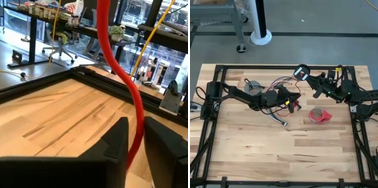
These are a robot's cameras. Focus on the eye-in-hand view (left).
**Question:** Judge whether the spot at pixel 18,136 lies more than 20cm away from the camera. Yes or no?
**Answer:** Yes

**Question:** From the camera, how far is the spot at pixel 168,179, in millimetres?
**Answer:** About 60mm

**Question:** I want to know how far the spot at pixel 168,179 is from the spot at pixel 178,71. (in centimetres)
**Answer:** About 322.0cm

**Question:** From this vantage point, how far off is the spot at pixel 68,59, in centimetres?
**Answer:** About 338.3cm

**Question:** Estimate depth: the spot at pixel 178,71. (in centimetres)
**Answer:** About 287.5cm

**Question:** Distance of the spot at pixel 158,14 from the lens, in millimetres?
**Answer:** About 831mm

